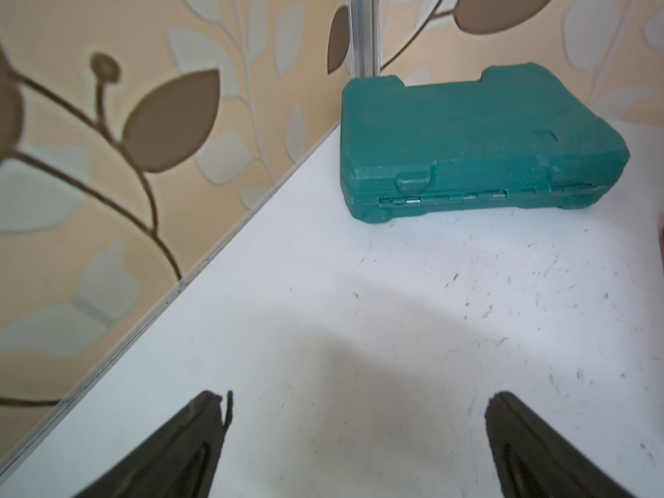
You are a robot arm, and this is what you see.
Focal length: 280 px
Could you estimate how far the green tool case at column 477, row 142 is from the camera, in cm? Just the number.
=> 23.1
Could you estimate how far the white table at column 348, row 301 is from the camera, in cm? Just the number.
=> 21.8
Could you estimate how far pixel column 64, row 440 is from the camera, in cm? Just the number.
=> 19.0
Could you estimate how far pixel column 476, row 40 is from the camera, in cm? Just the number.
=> 36.6
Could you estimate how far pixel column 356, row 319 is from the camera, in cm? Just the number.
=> 20.8
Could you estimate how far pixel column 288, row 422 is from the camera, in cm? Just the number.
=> 17.4
